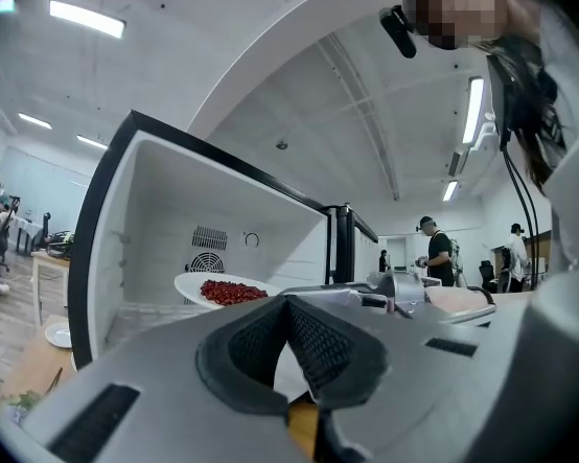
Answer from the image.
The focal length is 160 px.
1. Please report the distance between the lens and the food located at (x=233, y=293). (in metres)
0.165
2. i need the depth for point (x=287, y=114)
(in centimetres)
230.1
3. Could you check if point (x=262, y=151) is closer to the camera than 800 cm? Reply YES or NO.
YES
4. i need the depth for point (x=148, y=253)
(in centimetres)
25.5
